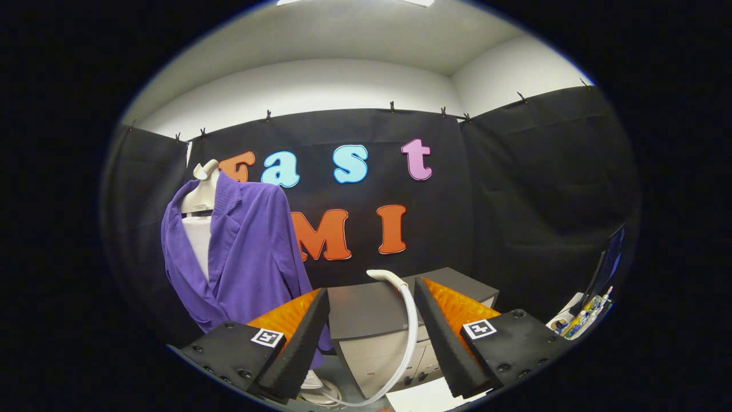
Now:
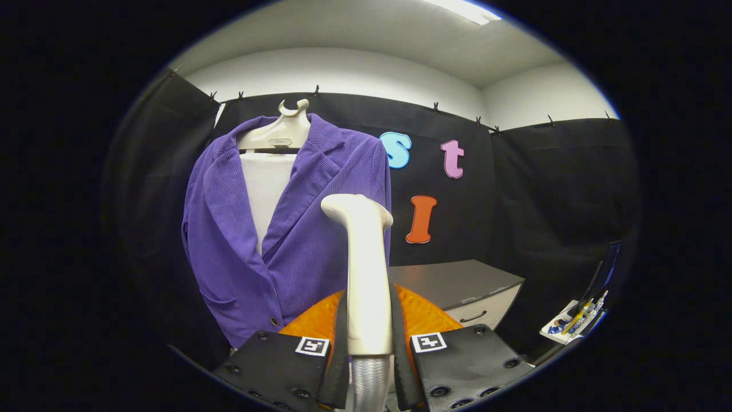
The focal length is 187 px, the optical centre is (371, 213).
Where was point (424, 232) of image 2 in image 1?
[397, 241]
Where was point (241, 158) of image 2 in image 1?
[183, 222]
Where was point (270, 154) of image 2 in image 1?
[198, 217]
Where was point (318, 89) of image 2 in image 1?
[269, 114]
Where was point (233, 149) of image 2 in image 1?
[176, 216]
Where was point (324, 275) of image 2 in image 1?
[253, 305]
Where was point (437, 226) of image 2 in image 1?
[411, 233]
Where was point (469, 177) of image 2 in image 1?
[440, 175]
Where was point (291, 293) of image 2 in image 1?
[236, 317]
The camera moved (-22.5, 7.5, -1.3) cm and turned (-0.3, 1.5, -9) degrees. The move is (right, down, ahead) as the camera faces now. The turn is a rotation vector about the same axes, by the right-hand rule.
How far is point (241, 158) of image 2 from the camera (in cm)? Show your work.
Match in image 1: (183, 222)
Lens distortion: too large to triangulate
Estimated depth: about 29.1 cm
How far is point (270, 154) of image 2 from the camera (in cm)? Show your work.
Match in image 1: (198, 217)
Lens distortion: too large to triangulate
Estimated depth: about 30.9 cm
